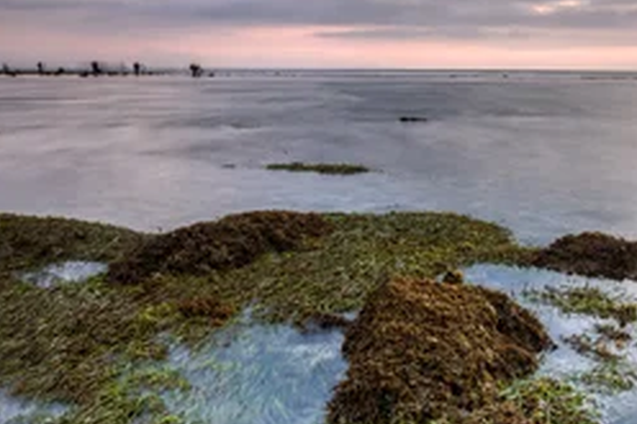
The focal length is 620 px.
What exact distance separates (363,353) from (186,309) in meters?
4.03

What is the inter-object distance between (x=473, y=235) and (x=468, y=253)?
5.76ft

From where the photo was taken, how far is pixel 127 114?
73.1 m

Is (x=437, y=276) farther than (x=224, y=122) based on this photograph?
No

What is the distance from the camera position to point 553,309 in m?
9.93

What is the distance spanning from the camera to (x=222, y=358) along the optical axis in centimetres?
919

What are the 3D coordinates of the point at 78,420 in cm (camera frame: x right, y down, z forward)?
(-253, 237, 776)

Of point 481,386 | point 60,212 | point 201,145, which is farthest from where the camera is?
point 201,145

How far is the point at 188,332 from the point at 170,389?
1.81 m

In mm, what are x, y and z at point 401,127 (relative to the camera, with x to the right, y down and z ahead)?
(7774, -7409, 55183)

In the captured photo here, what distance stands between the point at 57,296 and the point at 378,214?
361 inches

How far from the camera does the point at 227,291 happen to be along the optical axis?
11.9 metres

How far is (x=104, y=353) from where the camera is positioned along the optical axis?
31.7 ft

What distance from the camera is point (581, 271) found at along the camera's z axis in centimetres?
1171

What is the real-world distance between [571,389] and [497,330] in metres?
1.48

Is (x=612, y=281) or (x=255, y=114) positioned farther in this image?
(x=255, y=114)

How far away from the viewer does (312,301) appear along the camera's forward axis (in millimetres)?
10987

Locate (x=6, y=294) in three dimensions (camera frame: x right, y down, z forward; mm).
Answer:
(-5206, 1533, 12757)

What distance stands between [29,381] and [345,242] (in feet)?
24.6

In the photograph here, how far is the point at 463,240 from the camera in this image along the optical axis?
48.5ft

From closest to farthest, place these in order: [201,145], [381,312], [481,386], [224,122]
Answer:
1. [481,386]
2. [381,312]
3. [201,145]
4. [224,122]

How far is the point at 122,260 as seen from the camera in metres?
13.7

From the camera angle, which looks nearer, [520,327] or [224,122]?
[520,327]
